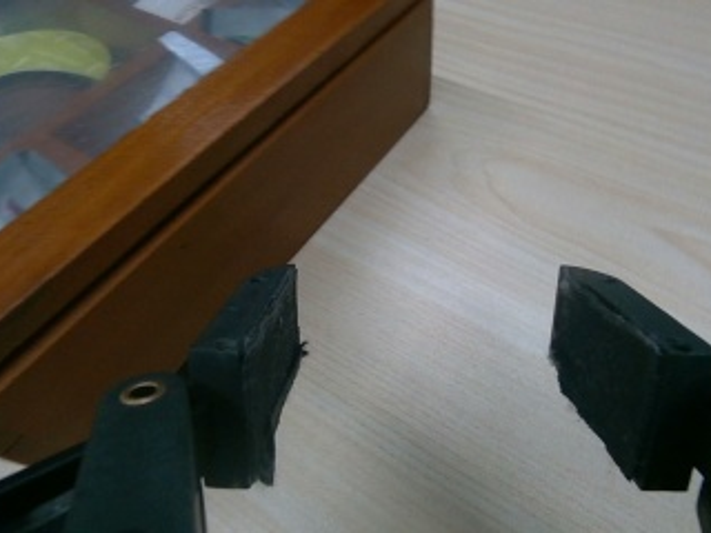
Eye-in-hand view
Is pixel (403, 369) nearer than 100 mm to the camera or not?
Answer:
no
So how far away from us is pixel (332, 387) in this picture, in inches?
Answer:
6.0 in
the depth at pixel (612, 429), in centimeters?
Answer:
7.5 cm
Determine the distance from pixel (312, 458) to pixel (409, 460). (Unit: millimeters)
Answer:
28 mm
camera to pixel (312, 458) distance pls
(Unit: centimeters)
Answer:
14.1 cm
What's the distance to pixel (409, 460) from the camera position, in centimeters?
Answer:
13.7 cm
